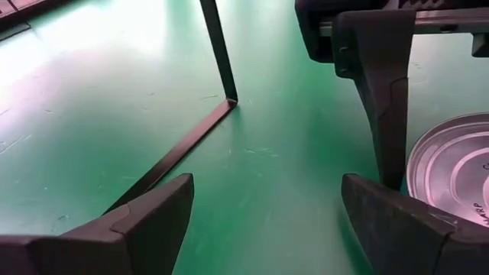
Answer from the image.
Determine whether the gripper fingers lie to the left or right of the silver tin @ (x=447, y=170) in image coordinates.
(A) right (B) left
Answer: (B)
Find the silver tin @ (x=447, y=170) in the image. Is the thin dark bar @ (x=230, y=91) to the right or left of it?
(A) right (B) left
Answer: (B)
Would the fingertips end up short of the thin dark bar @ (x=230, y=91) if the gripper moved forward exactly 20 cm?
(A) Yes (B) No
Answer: (B)
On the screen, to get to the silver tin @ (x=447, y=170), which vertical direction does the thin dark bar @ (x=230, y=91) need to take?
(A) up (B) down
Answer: (B)
